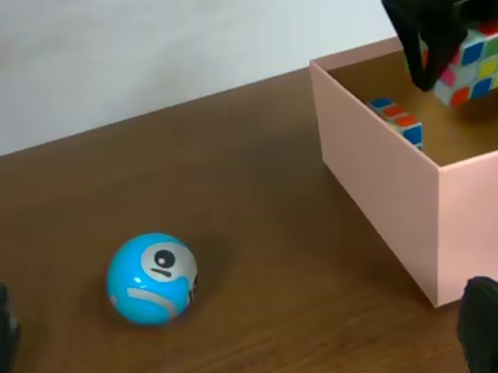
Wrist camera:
**Along the direction of approach, how far does the blue ball lie ahead of the tips?
(A) 15.3 centimetres (B) 21.5 centimetres (C) 10.9 centimetres (D) 7.8 centimetres**
(A) 15.3 centimetres

**from the fingertips, is the multicoloured checkered block near (478, 72) under 40 centimetres away
(A) No (B) Yes**
(B) Yes

**Is the blue ball to the gripper's left or to its right?
(A) left (B) right**
(A) left

